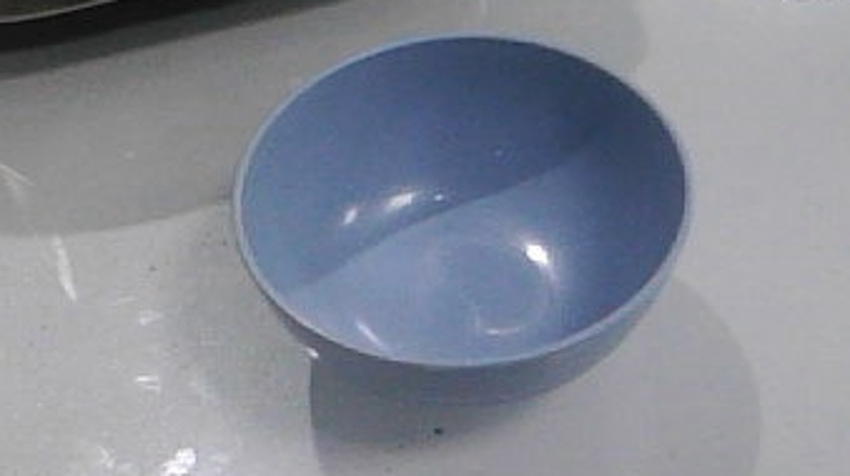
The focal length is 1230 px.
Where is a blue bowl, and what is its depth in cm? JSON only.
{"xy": [462, 204], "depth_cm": 42.3}
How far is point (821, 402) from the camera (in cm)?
37.0
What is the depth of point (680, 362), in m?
0.38
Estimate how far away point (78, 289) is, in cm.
42.7
